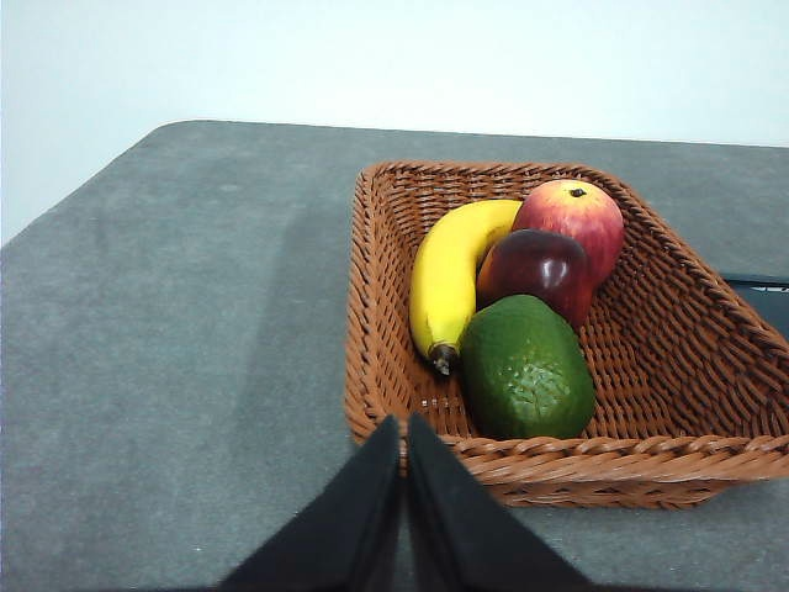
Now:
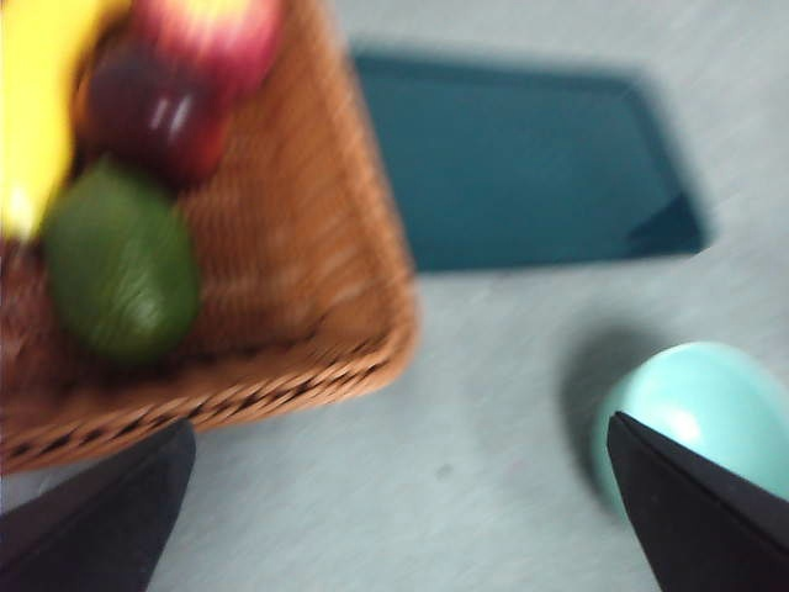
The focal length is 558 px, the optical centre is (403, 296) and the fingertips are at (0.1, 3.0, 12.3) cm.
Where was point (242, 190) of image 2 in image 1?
[599, 360]
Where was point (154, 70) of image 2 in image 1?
[543, 237]
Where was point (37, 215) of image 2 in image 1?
[456, 333]
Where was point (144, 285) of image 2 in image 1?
[554, 358]
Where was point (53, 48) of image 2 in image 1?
[462, 246]
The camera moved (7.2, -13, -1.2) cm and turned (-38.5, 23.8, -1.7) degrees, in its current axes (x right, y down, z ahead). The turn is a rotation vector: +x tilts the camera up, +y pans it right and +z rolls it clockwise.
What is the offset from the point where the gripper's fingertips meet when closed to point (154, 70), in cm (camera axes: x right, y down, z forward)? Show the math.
Match in image 1: (543, 237)
Lens distortion: small
With the camera's turn undone = (543, 237) rotated by (38.5, -23.8, 1.7) degrees = (314, -249)
Parallax in y = -249 - 70 = -319 px
Pixels from centre = -249 - 296 = -545 px
Depth = (focal length · move down - pixels from centre · move ahead) / parallax = (558 · (-13) - (-545) · (-1.2)) / (-319) = (-7254 - 654) / (-319) = -7908 / (-319) = 24.8 cm
Right of the camera = (x - centre x) · depth / focal length = (154 - 403) · 24.8 / 558 = -11.1 cm
Down from the camera = (y - centre y) · depth / focal length = (70 - 296) · 24.8 / 558 = -10.0 cm
Offset = (right, down, depth) - fingertips = (-11.1, -10.0, 24.8) - (0.1, 3.0, 12.3) = (-11.2, -13.0, 12.5) cm
If I closed now, would that point be between the fingertips? no
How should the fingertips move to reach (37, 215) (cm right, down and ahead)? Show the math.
Match in image 1: (456, 333)
Lens distortion: small
With the camera's turn undone = (456, 333) rotated by (38.5, -23.8, 1.7) degrees = (197, -110)
Parallax in y = -110 - 215 = -325 px
Pixels from centre = -110 - 296 = -406 px
Depth = (focal length · move down - pixels from centre · move ahead) / parallax = (558 · (-13) - (-406) · (-1.2)) / (-325) = (-7254 - 487.2) / (-325) = -7741.2 / (-325) = 23.8 cm
Right of the camera = (x - centre x) · depth / focal length = (37 - 403) · 23.8 / 558 = -15.6 cm
Down from the camera = (y - centre y) · depth / focal length = (215 - 296) · 23.8 / 558 = -3.5 cm
Offset = (right, down, depth) - fingertips = (-15.6, -3.5, 23.8) - (0.1, 3.0, 12.3) = (-15.7, -6.5, 11.5) cm
If I closed now, would that point be between the fingertips? no
